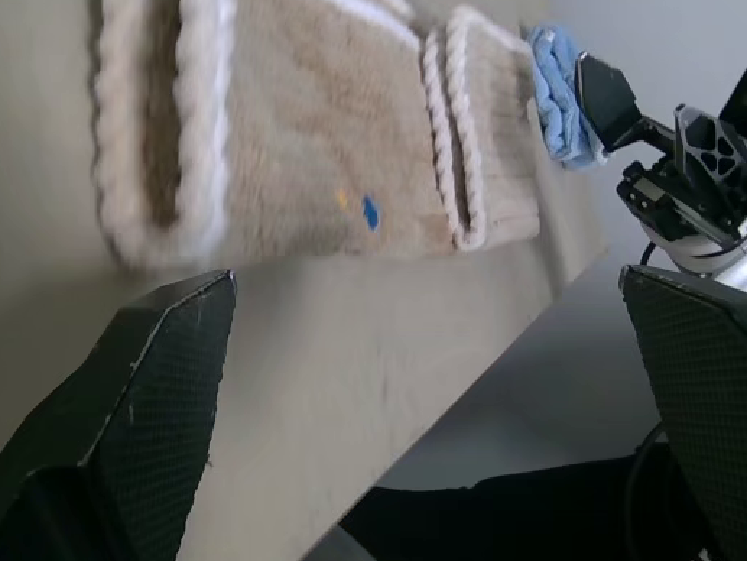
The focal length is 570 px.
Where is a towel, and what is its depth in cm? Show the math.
Pixel: (571, 139)
Endpoints: (543, 25), (580, 168)
Apparent span = sqrt((580 - 543)**2 + (168 - 25)**2) = 148 px
Actual span ~ 14.5 cm
Depth = focal length * actual span / apparent span = 570 * 14.5 / 148 = 55.8 cm
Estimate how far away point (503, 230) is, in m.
0.33
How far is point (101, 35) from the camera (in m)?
0.11
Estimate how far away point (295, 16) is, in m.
0.17
